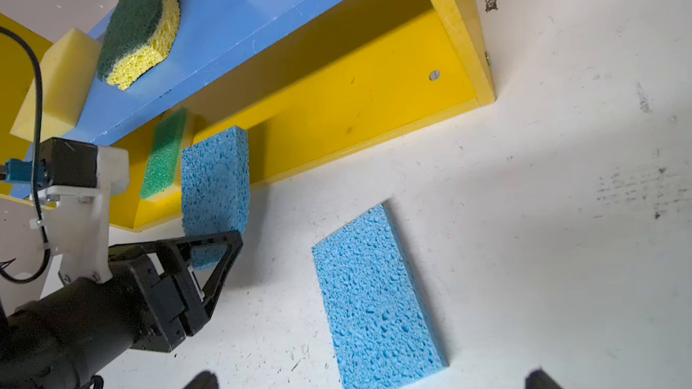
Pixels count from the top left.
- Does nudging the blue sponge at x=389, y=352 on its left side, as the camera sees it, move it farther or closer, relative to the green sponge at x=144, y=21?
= farther
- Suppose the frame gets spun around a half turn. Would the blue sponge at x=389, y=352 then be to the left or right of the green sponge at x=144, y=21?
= left
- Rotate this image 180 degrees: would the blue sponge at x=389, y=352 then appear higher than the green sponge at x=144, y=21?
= yes
